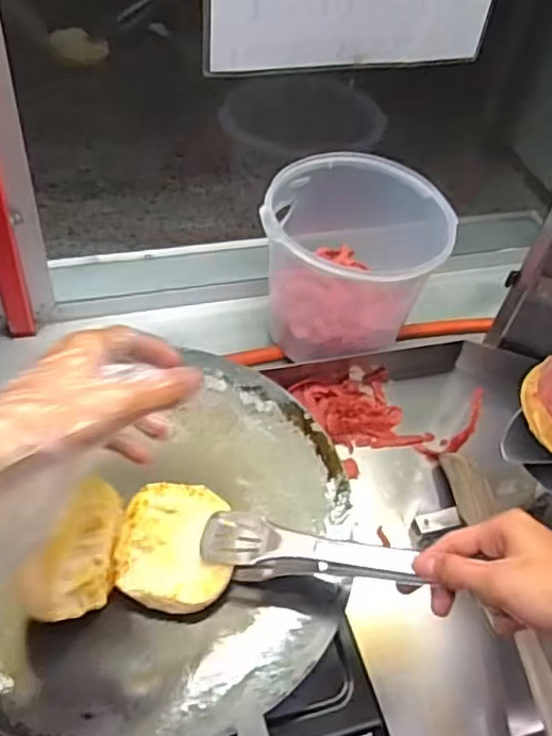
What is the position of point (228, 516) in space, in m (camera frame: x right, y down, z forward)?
(-0.037, 0.113, 0.521)

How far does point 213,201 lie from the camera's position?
257.4cm

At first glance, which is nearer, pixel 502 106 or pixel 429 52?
pixel 429 52

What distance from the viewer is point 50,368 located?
0.363 metres

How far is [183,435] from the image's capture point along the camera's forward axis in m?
0.597

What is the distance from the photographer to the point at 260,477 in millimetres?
579

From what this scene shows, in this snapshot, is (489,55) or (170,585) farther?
(489,55)

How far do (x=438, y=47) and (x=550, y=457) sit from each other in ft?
1.443

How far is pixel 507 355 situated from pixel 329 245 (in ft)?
0.876

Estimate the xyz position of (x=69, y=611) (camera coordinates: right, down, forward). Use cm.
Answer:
(-13.8, 16.2, 45.8)

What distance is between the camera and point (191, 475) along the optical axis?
0.577 meters

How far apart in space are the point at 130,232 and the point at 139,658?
6.930ft

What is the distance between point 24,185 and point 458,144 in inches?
29.33

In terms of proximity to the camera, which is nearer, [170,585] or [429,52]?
[170,585]

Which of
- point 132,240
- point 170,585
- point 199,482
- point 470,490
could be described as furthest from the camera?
point 132,240

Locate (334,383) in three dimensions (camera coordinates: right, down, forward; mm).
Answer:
(67, 17, 782)

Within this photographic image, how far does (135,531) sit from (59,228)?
228.9 cm

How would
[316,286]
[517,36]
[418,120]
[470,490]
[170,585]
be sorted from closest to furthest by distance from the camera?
[170,585] < [470,490] < [316,286] < [517,36] < [418,120]

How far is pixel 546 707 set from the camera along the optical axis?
52.8 centimetres

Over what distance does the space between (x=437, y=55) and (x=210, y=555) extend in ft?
1.843

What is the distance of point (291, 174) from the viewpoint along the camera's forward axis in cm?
77.5

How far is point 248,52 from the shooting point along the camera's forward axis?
2.181 ft

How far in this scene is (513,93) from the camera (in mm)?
1055
